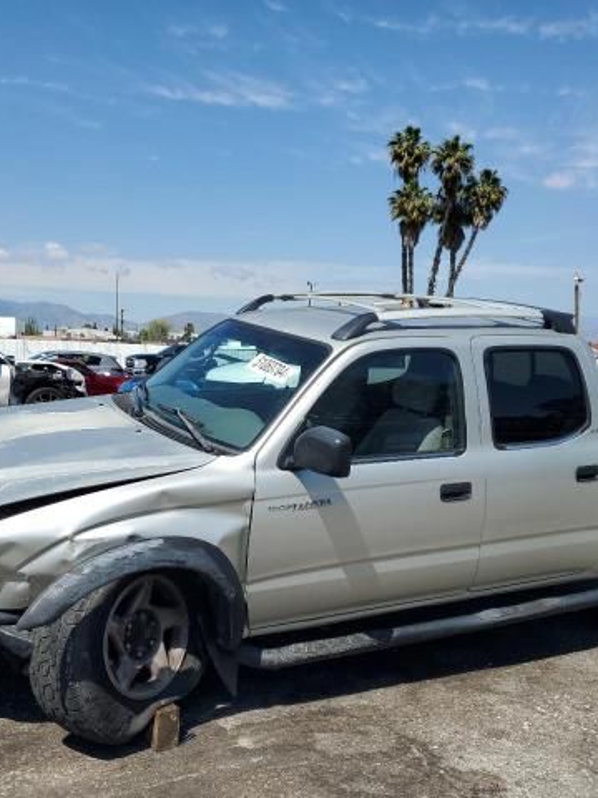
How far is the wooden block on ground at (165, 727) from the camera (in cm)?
367.8
